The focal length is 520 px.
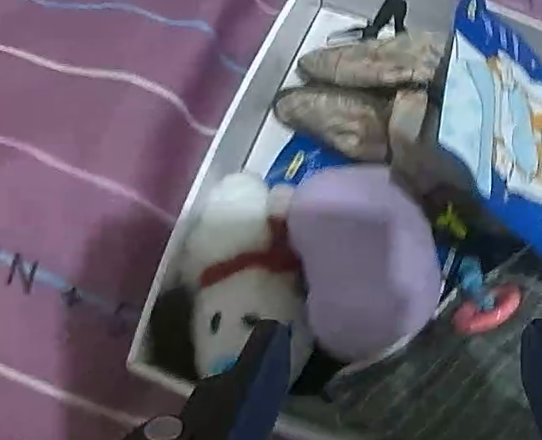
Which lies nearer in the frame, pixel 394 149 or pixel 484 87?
pixel 484 87

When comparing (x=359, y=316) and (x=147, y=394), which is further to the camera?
(x=147, y=394)

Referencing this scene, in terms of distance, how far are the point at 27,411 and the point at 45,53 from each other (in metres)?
0.15

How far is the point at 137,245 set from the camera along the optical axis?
20.0 cm

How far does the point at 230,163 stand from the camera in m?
0.20

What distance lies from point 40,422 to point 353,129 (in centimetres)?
16.4

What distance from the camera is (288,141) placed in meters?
0.22

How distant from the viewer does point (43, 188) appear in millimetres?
195

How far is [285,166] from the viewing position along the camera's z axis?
214 millimetres

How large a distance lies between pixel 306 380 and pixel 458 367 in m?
0.05

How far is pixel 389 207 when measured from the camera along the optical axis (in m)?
0.17

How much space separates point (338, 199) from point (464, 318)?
2.38 inches

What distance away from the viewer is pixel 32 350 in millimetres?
177

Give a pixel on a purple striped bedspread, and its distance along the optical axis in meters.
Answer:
[17,87], 0.211 meters

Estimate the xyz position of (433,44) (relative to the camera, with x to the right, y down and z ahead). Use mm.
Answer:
(55, -63, 168)

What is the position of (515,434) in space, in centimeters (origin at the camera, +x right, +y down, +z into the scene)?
(7.1, 6.7, 13.4)

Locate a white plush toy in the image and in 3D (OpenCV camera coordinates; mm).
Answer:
(238, 275), at (-11, 18, 172)

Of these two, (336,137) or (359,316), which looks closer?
(359,316)

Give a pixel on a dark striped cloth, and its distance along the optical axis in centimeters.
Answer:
[468, 371], 15.2 centimeters

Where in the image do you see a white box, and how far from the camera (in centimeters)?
(234, 120), 19.2 centimeters

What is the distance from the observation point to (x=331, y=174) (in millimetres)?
162
